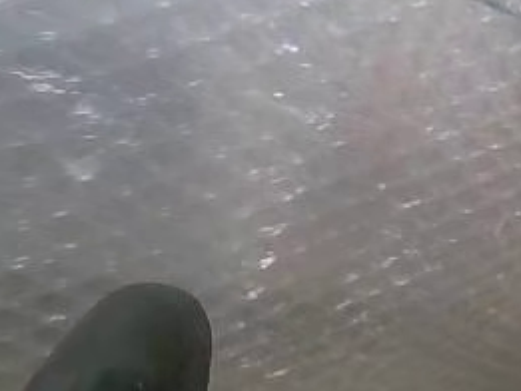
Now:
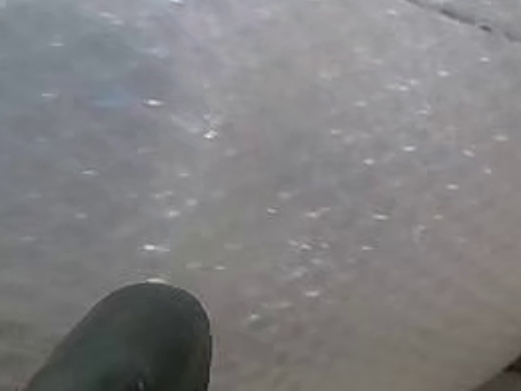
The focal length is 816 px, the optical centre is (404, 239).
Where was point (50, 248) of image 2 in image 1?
[178, 220]
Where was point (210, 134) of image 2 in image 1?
[322, 126]
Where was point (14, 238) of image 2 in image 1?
[150, 210]
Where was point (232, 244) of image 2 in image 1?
[329, 225]
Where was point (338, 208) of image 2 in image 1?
[423, 196]
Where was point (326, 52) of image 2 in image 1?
[424, 53]
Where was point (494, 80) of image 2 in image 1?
out of view
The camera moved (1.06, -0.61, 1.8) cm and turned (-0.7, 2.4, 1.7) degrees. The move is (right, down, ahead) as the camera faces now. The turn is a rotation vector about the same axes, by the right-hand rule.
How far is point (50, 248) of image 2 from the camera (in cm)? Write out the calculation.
Match in image 1: (178, 220)
Lens distortion: small
With the camera's turn undone = (178, 220) rotated by (0.7, -2.4, -1.7) degrees = (140, 217)
Parallax in x = 140 - 50 = 90 px
Pixels from centre = 140 - 404 = -264 px
Depth = (focal length × move right - pixels from centre × move ahead) / parallax = (816 × 1.06 - (-264) × 1.8) / 90 = (864.96 - (-475.2)) / 90 = 1340.16 / 90 = 14.9 cm
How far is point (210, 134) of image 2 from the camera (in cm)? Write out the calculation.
Match in image 1: (322, 126)
Lens distortion: small
With the camera's turn undone = (322, 126) rotated by (0.7, -2.4, -1.7) degrees = (284, 118)
Parallax in x = 284 - 210 = 74 px
Pixels from centre = 284 - 404 = -120 px
Depth = (focal length × move right - pixels from centre × move ahead) / parallax = (816 × 1.06 - (-120) × 1.8) / 74 = (864.96 - (-216)) / 74 = 1080.96 / 74 = 14.6 cm
